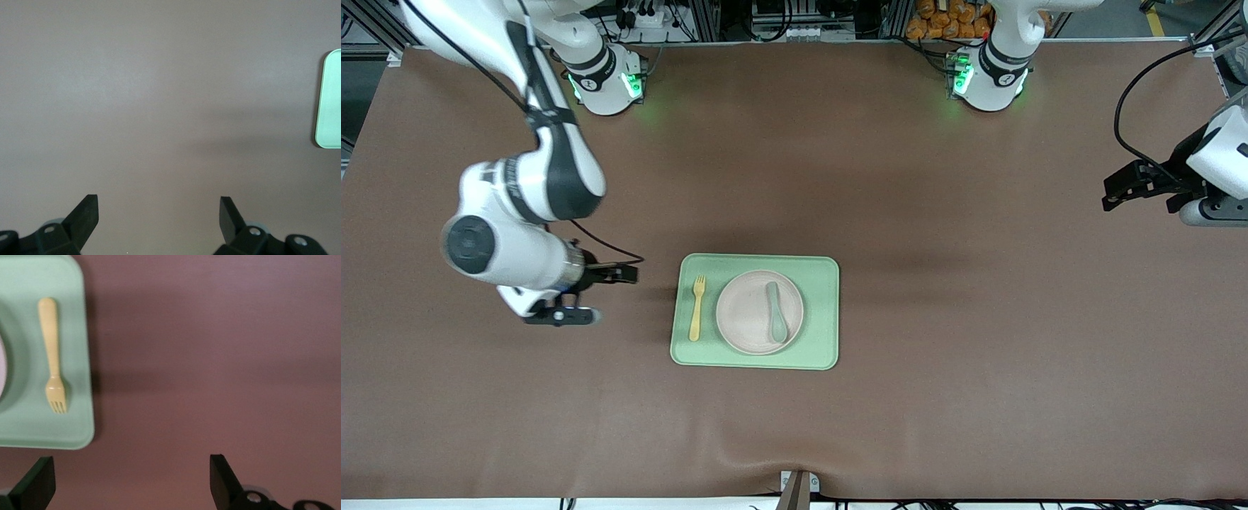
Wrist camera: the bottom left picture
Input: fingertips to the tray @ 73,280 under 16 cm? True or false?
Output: false
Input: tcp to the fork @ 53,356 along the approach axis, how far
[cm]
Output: Something like 18.4 cm.
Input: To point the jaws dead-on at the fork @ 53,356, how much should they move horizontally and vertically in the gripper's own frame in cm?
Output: Translate 11.3 cm to the left and 4.8 cm up.
